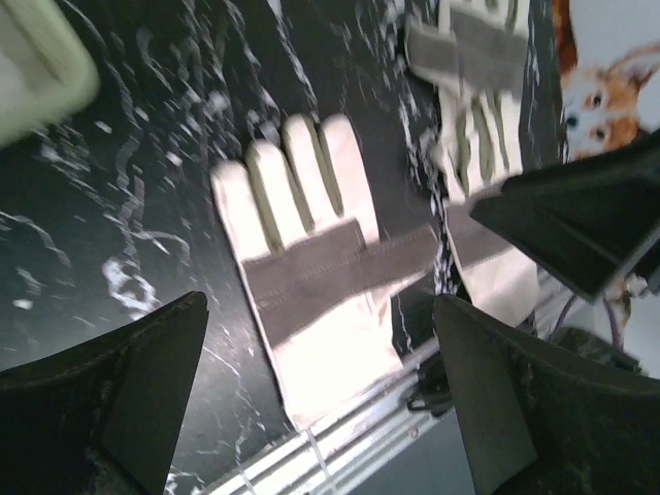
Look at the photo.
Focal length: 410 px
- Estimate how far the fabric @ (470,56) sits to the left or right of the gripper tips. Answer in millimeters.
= right by 155
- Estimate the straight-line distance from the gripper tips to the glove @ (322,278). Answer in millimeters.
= 213
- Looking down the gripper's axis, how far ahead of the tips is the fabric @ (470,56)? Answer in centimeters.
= 35.0
